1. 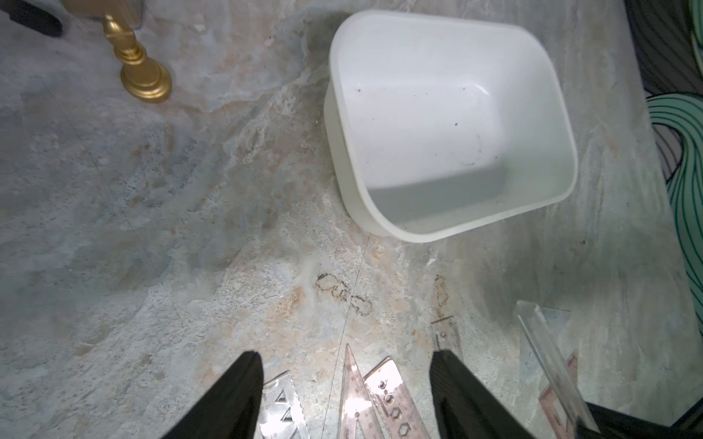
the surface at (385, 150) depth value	10 in
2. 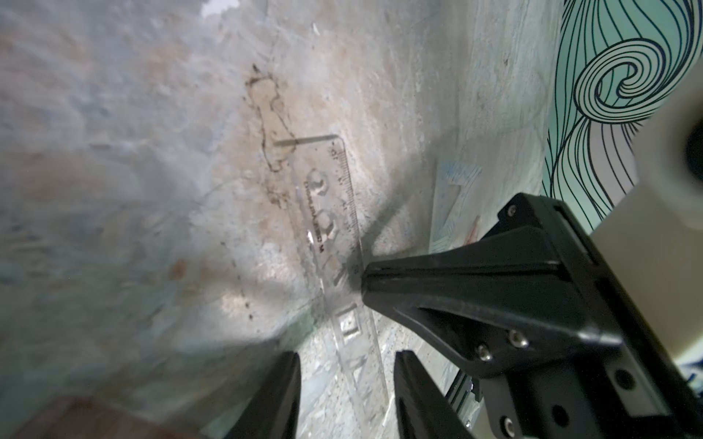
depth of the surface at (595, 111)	17 in
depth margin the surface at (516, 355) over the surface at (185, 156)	2 in
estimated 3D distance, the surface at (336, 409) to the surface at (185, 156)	5 in
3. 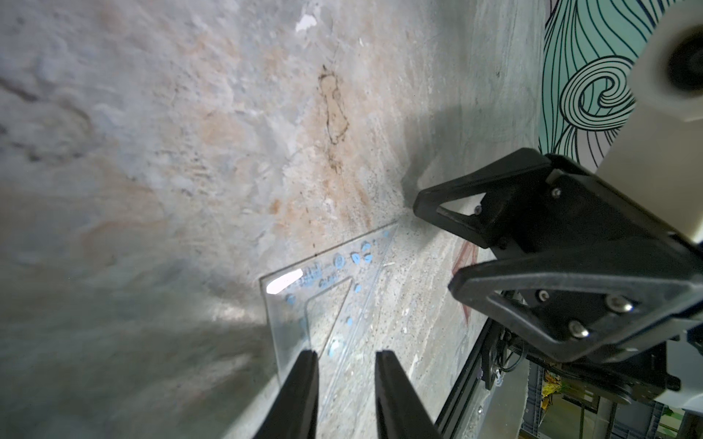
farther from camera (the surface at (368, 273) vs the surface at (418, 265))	The surface at (418, 265)
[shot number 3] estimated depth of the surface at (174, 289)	3 in
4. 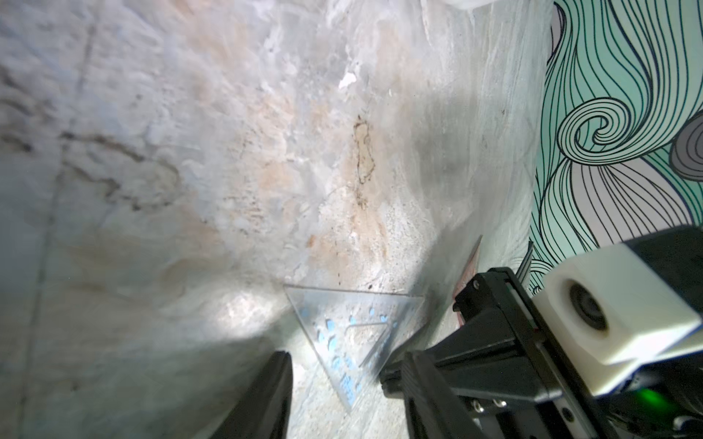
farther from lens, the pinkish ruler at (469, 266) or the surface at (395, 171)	The pinkish ruler at (469, 266)
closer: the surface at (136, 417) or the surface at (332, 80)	The surface at (136, 417)
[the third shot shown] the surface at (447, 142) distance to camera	7 in
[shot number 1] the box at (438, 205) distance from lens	10 in
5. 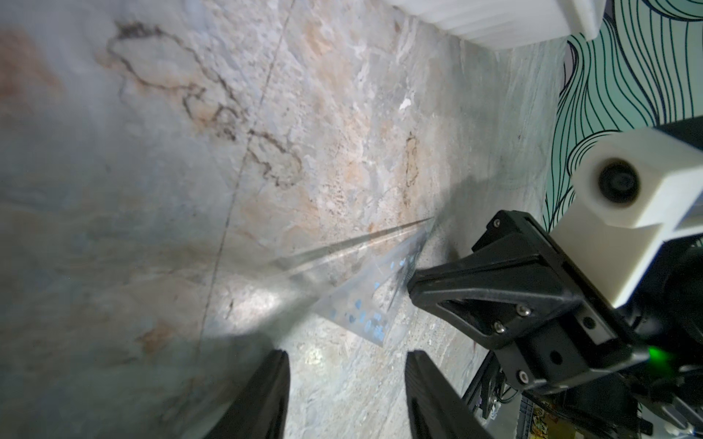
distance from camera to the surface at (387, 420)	7 in
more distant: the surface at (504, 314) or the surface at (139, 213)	The surface at (504, 314)
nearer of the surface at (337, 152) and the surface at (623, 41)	The surface at (337, 152)
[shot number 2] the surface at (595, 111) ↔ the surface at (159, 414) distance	26 in
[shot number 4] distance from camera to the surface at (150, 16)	2 in
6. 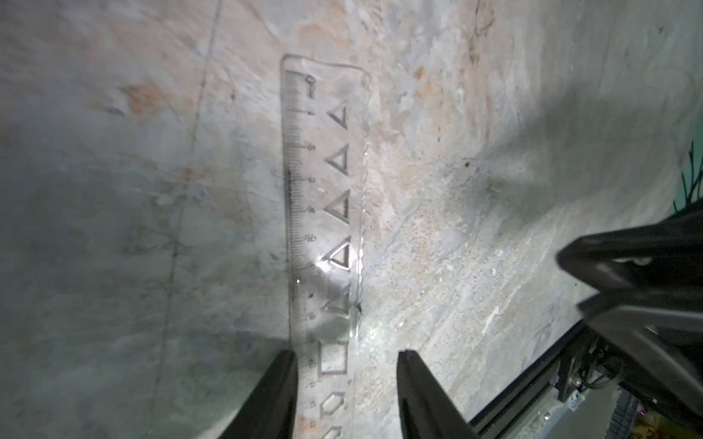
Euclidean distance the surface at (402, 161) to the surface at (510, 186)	3 in
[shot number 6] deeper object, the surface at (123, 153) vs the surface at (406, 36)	The surface at (406, 36)
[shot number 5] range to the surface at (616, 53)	18 in
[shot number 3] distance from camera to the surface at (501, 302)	5 in
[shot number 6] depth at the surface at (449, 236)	5 in
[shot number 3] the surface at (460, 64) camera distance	8 in
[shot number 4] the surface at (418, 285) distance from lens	7 in
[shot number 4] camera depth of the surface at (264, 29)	3 in
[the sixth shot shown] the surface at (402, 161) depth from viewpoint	4 in
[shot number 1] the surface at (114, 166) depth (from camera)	7 in
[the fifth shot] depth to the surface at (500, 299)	6 in
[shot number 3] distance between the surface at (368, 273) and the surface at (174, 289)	3 in
